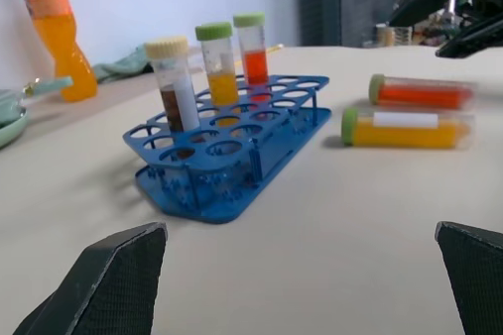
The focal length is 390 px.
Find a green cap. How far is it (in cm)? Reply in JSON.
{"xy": [217, 31], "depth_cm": 35.5}
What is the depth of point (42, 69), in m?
0.689
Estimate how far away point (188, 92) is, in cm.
32.4
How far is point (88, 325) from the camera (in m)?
0.062
